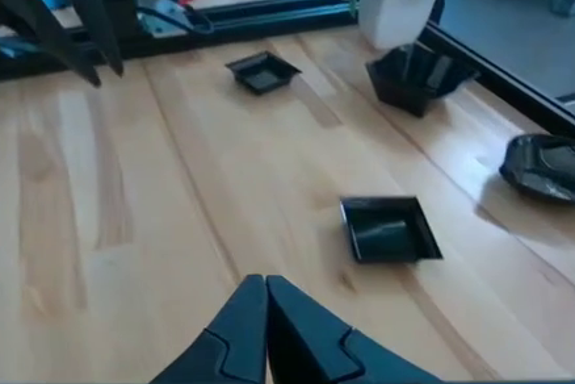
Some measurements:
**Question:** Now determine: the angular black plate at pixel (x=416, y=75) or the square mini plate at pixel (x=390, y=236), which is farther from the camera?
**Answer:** The angular black plate

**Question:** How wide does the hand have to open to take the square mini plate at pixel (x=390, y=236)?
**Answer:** Around 5.9 centimeters

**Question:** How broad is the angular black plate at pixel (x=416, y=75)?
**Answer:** Around 7.9 centimeters

